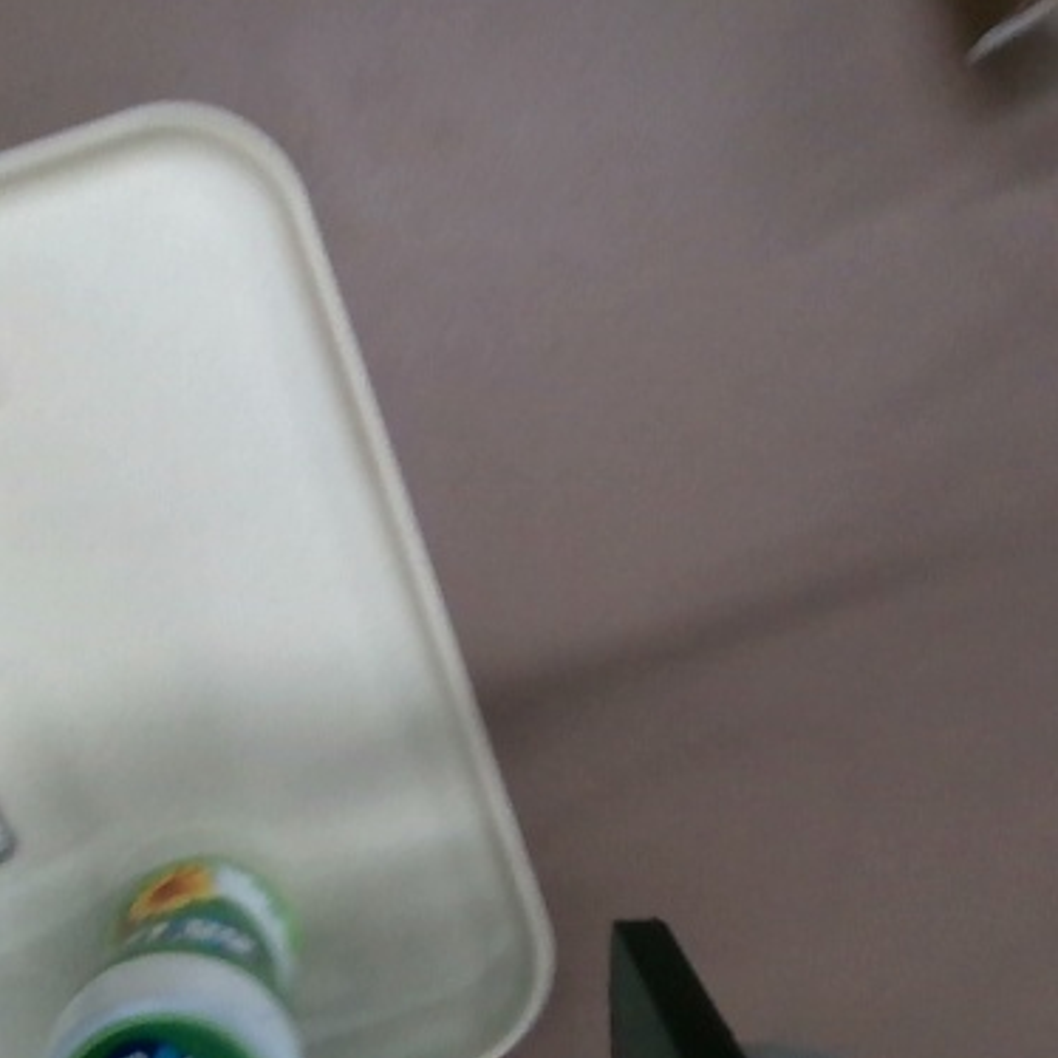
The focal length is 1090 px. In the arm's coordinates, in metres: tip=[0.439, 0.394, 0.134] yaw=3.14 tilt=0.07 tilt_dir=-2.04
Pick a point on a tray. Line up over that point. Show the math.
Tray: pixel (216, 586)
Where the gripper would land: (319, 723)
Offset right in the image ≈ -0.026 m
Offset up in the image ≈ 0.037 m
Image right, in the arm's axes = (cos(yaw), sin(yaw)) = (cos(3.14), sin(3.14)) = (-1.000, 0.002)
Image up, in the arm's axes = (-sin(yaw), cos(yaw)) = (-0.002, -1.000)
Move = offset right × image right + offset up × image up = -0.026 × (-1.000, 0.002) + 0.037 × (-0.002, -1.000) = (0.026, -0.037) m
Target = tip + move = (0.439, 0.394) + (0.026, -0.037) = (0.465, 0.357) m
Length of the move = √(0.026² + (-0.037)²) = 0.045 m
Lined up already (within 0.02 m)? 0.045 ≥ 0.02, so no
